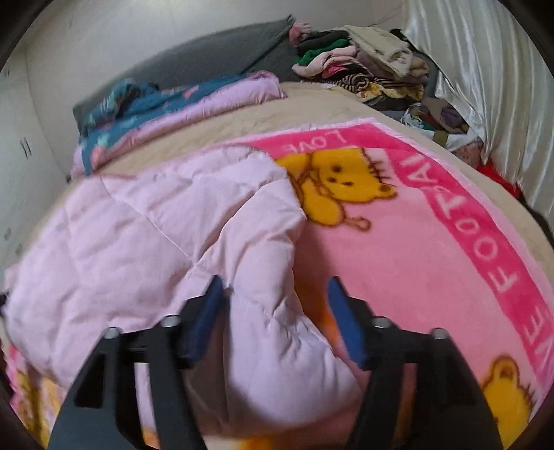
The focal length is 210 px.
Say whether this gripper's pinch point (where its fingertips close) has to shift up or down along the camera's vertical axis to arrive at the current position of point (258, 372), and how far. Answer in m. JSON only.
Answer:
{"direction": "down", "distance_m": 0.032}

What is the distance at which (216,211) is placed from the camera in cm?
15.3

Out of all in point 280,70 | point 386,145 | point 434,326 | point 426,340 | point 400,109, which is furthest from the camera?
point 280,70

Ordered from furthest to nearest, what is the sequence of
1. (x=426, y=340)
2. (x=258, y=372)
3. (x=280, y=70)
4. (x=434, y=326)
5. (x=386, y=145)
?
(x=280, y=70) → (x=386, y=145) → (x=434, y=326) → (x=258, y=372) → (x=426, y=340)

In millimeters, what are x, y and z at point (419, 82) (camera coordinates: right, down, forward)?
(981, -991, 946)

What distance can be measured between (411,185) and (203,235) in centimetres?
26.3

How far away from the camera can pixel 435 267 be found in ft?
0.51

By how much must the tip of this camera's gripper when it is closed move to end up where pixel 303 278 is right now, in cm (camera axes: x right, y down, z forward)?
(2.3, 0.9, 5.6)

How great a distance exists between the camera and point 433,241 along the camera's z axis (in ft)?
0.58

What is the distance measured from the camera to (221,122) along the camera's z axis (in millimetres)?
746

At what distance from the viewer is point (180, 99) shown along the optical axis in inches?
35.58

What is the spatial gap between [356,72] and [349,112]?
2.659ft

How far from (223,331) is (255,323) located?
0.02 m

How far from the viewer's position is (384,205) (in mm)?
229

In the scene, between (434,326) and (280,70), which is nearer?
(434,326)

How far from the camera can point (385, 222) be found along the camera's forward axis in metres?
0.21

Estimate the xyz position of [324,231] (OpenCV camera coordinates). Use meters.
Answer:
(0.052, 0.004, 0.224)

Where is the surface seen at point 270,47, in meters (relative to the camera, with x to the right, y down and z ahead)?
(-0.043, -1.418, 1.240)

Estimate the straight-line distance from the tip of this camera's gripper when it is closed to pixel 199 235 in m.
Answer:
0.06

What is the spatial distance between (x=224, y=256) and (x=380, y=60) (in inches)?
57.06

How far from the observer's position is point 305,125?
46.2cm

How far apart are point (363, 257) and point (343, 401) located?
13.4 cm

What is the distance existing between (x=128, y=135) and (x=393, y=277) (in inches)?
46.72

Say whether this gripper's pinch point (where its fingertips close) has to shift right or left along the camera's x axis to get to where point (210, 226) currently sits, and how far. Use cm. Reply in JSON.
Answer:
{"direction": "left", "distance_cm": 4.7}

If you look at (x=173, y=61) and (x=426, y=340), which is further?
(x=173, y=61)

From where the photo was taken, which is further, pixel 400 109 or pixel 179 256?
pixel 400 109

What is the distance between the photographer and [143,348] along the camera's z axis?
61mm
